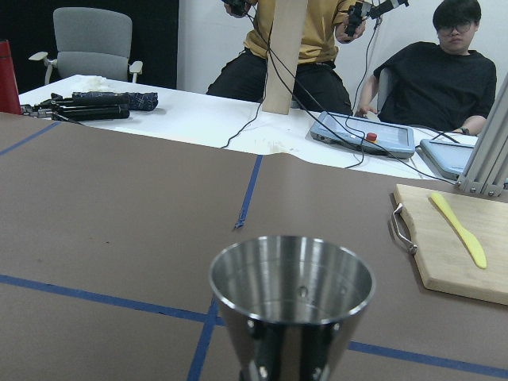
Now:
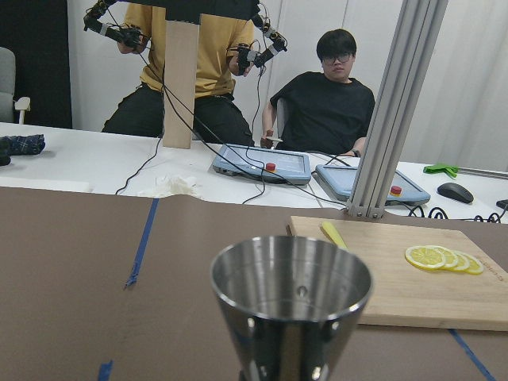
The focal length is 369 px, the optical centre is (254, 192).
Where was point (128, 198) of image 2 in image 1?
[234, 152]
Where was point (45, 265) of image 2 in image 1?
[165, 202]
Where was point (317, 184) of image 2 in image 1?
[420, 159]
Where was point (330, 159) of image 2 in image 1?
[437, 134]
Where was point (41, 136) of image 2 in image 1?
[155, 94]
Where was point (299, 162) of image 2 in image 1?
[402, 135]
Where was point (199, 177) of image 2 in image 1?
[296, 142]
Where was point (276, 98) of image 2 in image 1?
[381, 68]
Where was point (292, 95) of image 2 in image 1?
[399, 66]
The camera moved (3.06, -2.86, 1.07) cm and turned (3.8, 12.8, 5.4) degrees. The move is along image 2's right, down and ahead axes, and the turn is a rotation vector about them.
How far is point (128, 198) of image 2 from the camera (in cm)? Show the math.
Same point in image 1: (234, 152)
Lens distortion: small
Corrected for the turn = (234, 152) rotated by (-3.8, -12.8, -5.4) degrees = (147, 182)
Disparity in x = 147 - 128 = 19 px
Pixels from centre = 147 - 254 = -107 px
Depth = (focal length × move right - pixels from centre × move ahead) / disparity = (369 × 3.06 - (-107) × 1.07) / 19 = (1129.14 - (-114.49)) / 19 = 1243.63 / 19 = 65.5 cm
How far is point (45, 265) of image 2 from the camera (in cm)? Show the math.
Same point in image 1: (165, 202)
Lens distortion: small
Corrected for the turn = (165, 202) rotated by (-3.8, -12.8, -5.4) degrees = (73, 242)
Disparity in x = 73 - 45 = 28 px
Pixels from centre = 73 - 254 = -181 px
Depth = (focal length × move right - pixels from centre × move ahead) / disparity = (369 × 3.06 - (-181) × 1.07) / 28 = (1129.14 - (-193.67)) / 28 = 1322.81 / 28 = 47.2 cm
